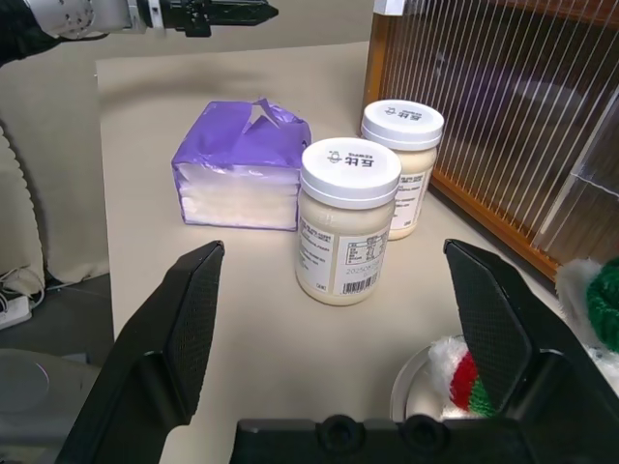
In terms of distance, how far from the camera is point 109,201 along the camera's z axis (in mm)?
320

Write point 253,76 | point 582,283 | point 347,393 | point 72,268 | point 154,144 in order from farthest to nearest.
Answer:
point 72,268
point 253,76
point 154,144
point 347,393
point 582,283

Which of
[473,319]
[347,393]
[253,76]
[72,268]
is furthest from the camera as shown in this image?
[72,268]

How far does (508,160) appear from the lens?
269 millimetres

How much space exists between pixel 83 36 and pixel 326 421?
1.436 feet

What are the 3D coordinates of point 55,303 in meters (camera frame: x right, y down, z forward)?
(-0.687, 0.197, 1.047)

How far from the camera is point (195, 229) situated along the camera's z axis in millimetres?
299

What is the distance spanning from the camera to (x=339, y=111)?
470 mm

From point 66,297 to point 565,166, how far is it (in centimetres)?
119.6

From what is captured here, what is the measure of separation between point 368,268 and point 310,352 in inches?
2.31

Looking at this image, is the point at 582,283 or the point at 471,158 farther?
the point at 471,158

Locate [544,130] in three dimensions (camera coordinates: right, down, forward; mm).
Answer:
(152, -64, 239)

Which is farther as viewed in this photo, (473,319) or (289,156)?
(289,156)

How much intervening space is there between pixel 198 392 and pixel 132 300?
0.590 feet

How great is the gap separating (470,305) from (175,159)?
0.229 metres

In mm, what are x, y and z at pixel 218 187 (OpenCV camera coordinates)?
(-62, -33, 277)

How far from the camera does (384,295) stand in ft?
0.827

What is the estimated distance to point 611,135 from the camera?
20.4 cm

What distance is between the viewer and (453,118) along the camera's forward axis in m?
0.308

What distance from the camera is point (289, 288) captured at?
0.254 metres

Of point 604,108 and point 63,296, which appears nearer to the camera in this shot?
point 604,108

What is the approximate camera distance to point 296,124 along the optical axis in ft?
1.080

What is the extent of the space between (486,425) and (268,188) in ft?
0.763
